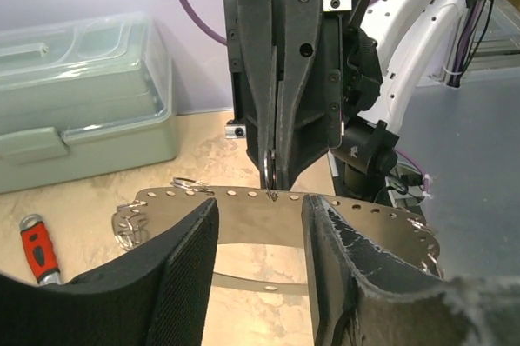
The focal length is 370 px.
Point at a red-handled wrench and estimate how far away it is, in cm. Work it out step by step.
Location: (35, 236)
Edge pixels: (25, 254), (52, 247)
Apparent size = √((52 − 25)² + (254 − 247)²) = 28 px
Physical size ≈ 4.0 cm
Depth = focal length × physical size ÷ apparent size = 370 × 4.0 ÷ 28 = 52.9 cm
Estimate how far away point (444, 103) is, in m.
0.76
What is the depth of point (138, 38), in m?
0.60
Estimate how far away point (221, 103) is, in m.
0.84
